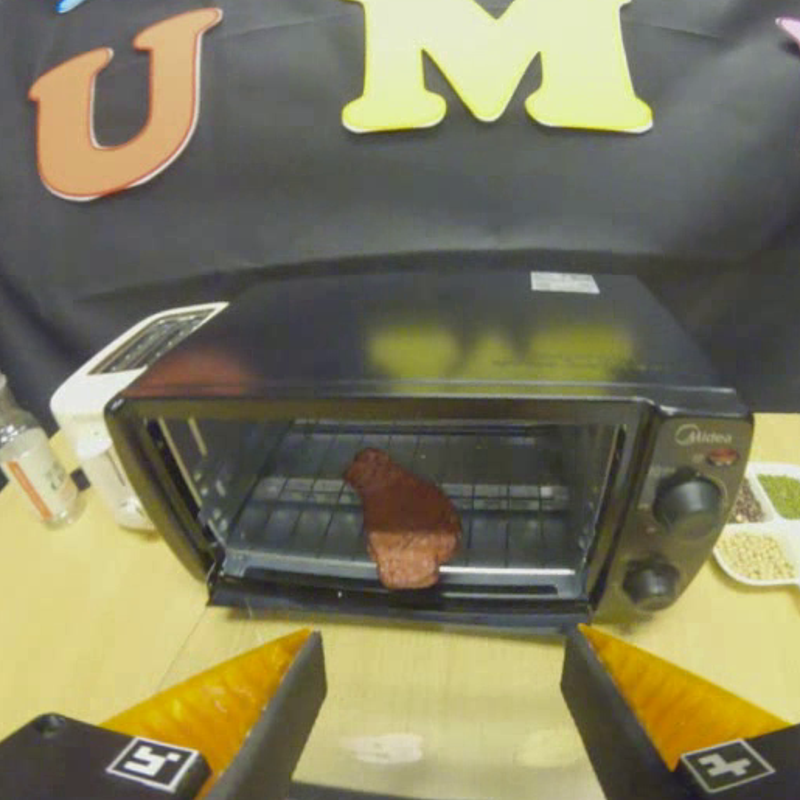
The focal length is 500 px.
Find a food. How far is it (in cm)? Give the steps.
Location: (403, 518)
Endpoints: (363, 529), (452, 500)
Size in the image = sqrt((452 - 363)^2 + (529 - 500)^2) = 94 px
Actual size: about 6.1 cm
Depth = focal length * actual size / size in the image = 500 * 6.1 / 94 = 32.4 cm
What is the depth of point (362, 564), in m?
0.327
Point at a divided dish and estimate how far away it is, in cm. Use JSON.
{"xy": [789, 527], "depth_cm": 36.2}
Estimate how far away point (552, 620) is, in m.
0.294
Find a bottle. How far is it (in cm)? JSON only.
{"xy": [30, 455], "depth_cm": 35.7}
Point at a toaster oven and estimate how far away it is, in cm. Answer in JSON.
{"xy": [440, 452], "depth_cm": 43.4}
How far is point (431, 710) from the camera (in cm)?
26.7
